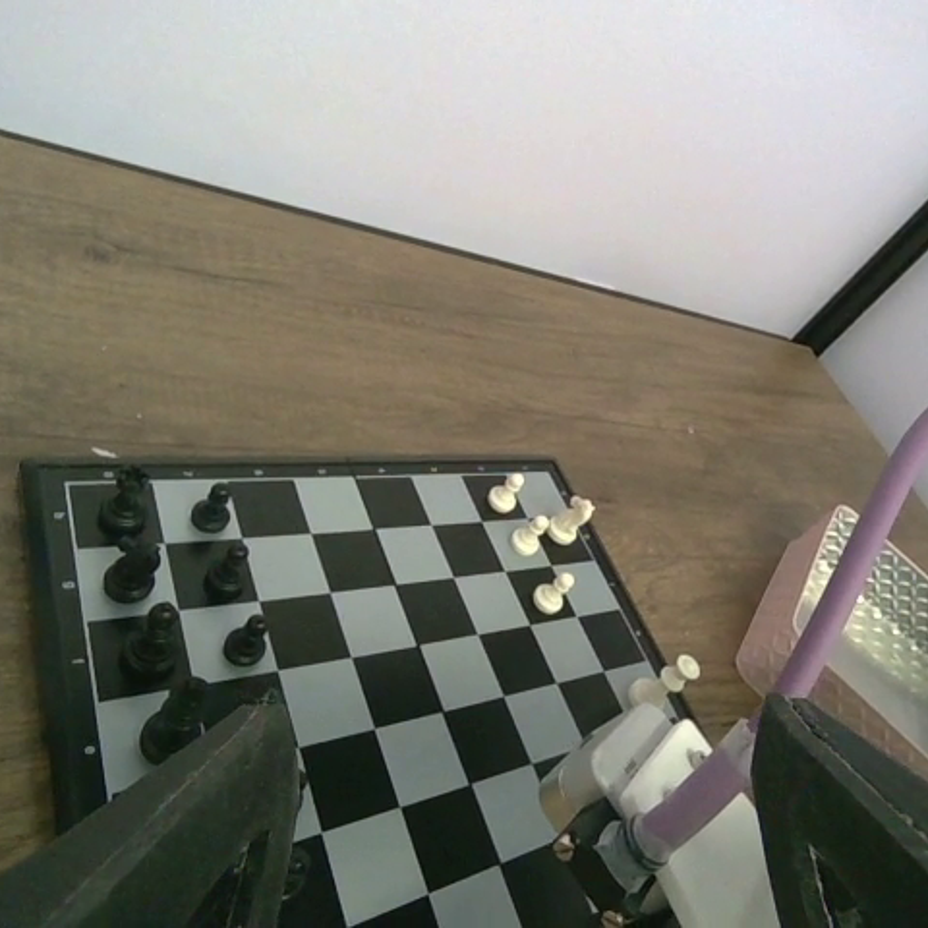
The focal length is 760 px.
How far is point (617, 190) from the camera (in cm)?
66.1
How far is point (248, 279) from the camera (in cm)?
46.5
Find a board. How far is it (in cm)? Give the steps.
Pixel: (434, 695)
Endpoints: (42, 695), (626, 692)
Size in pixels = √((626 - 42)² + (695 - 692)²) = 584 px
Actual size ≈ 25.0 cm
Distance from the camera = focal length · actual size / size in pixels = 760 · 25.0 / 584 = 32.5 cm
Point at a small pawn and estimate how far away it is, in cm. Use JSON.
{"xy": [524, 540], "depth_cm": 40.6}
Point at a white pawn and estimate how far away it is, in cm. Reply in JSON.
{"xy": [550, 594], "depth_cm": 38.6}
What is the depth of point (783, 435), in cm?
69.9
